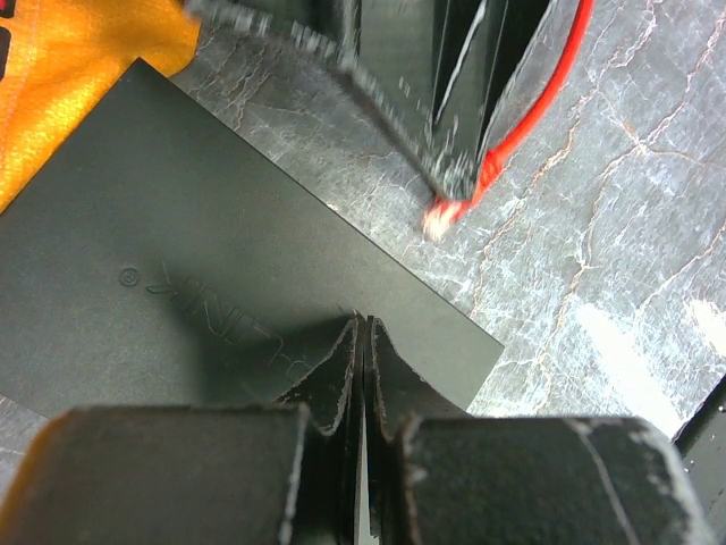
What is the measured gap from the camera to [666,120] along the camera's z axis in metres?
0.229

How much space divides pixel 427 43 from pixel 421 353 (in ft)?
0.335

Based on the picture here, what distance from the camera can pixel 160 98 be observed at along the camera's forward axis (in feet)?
0.430

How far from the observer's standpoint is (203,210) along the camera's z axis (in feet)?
0.449

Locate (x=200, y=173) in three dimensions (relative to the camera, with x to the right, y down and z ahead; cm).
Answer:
(-5.2, -3.1, 13.6)

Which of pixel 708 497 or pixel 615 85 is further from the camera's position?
pixel 708 497

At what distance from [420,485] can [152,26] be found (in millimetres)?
167

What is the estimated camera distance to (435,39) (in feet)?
0.431

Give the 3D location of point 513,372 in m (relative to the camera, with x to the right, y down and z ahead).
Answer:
(0.067, 0.046, 0.206)

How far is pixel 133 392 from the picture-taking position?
13.4 cm

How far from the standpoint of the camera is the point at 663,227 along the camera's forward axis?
0.759ft

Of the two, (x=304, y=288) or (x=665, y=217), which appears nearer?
(x=304, y=288)

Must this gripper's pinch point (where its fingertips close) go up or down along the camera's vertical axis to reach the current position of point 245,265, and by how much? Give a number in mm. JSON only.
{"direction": "up", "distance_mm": 22}

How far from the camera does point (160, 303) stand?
0.135 meters

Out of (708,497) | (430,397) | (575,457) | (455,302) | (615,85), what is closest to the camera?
(575,457)

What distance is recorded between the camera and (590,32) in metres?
0.210

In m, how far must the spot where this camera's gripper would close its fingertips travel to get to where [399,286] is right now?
0.021

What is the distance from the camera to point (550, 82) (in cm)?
20.1

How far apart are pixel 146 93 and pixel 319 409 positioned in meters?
0.109

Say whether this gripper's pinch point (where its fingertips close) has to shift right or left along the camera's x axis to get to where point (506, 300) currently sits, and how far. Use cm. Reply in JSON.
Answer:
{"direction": "right", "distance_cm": 6.4}

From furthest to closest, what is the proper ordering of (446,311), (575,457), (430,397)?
(446,311) → (430,397) → (575,457)

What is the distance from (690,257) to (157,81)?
265mm

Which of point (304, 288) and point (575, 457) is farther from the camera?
point (304, 288)

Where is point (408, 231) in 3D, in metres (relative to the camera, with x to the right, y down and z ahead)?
(0.016, -0.018, 0.186)

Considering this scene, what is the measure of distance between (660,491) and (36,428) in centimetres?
17.9

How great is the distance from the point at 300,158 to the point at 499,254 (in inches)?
3.82

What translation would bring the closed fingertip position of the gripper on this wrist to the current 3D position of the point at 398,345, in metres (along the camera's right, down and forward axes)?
(0.012, 0.007, 0.011)
